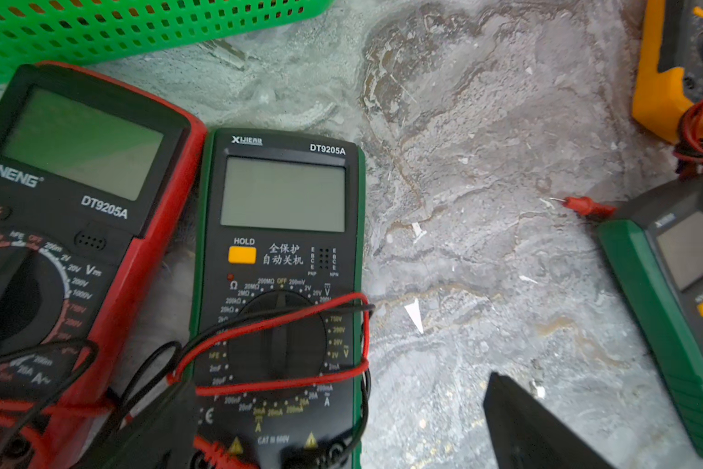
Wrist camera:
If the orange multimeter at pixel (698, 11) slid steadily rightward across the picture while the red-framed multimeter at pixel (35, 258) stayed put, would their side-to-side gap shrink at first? No.
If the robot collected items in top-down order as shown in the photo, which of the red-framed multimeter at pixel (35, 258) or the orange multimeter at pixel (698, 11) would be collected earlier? The orange multimeter.
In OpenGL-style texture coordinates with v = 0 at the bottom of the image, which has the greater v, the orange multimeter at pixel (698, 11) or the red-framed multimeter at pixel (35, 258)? The orange multimeter.
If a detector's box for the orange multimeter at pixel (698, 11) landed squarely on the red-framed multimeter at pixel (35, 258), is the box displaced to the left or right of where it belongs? Left.
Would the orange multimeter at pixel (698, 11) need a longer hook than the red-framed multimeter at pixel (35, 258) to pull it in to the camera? Yes.
